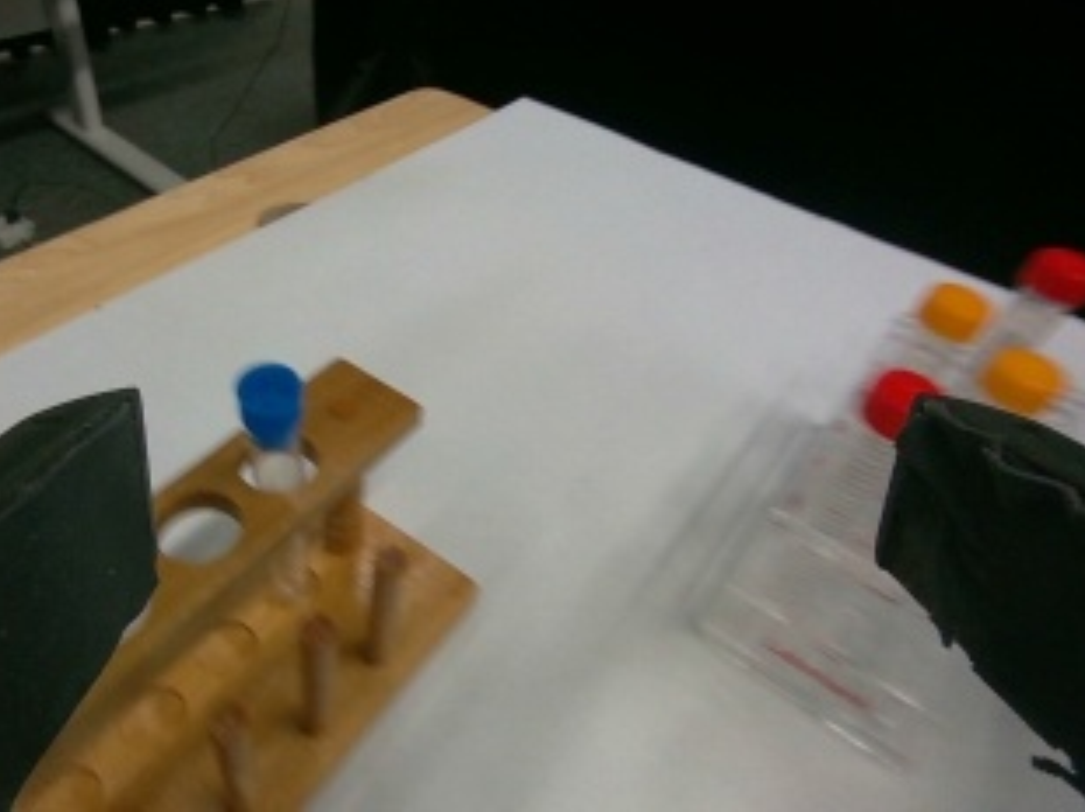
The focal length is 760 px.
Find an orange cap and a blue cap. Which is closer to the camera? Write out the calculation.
Orange cap: at (1023, 383), depth ≈ 22.5 cm
Blue cap: at (271, 390), depth ≈ 18.7 cm
Depths: 18.7 < 22.5
Closer to the camera: blue cap
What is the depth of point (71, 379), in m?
0.348
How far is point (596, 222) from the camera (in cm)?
49.9
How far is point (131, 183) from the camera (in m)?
1.587
